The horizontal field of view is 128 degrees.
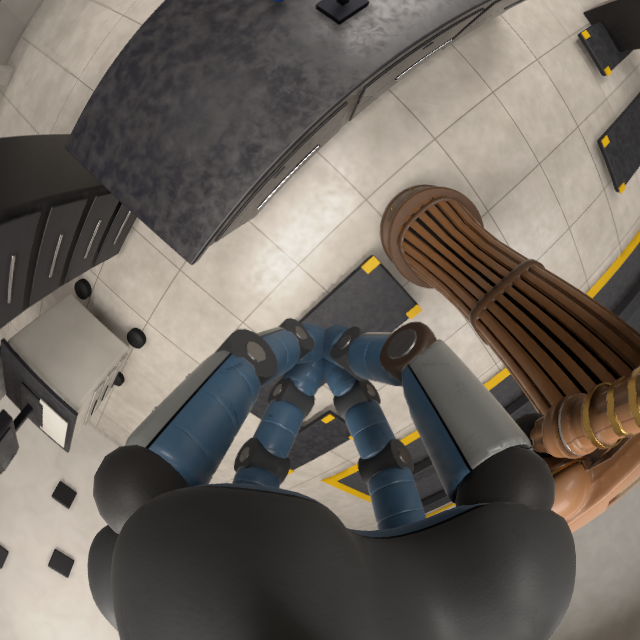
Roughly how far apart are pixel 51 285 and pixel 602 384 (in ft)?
6.701

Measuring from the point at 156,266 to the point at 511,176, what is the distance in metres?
2.577

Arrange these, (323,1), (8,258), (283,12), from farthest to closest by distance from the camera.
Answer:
1. (8,258)
2. (283,12)
3. (323,1)

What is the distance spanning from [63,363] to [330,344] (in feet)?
7.093

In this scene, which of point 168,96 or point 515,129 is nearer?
point 168,96

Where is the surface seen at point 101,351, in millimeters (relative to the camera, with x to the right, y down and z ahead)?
(-1634, 236, 1710)

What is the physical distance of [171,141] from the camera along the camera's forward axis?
0.703 m

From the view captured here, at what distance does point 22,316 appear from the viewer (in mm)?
2068

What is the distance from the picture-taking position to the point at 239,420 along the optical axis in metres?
0.077

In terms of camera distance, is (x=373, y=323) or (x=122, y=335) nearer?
(x=373, y=323)

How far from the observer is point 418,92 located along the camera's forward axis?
1.274 meters

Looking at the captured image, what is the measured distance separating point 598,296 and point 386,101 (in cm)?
256.7

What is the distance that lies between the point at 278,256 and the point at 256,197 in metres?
0.817

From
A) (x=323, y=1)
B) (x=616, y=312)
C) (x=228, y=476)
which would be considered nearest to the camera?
(x=323, y=1)

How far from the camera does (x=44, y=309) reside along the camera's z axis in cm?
201.9

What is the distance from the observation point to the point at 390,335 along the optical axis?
108 mm

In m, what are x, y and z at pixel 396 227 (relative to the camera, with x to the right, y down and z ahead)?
(0.405, -0.490, 1.434)

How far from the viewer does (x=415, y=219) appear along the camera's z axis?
137.3 centimetres

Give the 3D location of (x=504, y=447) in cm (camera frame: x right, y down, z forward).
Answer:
(3.8, 2.7, 4.7)

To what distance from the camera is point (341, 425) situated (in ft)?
7.715

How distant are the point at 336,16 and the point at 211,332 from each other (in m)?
2.064

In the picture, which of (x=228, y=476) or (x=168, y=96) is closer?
(x=168, y=96)

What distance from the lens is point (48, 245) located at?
85.6cm
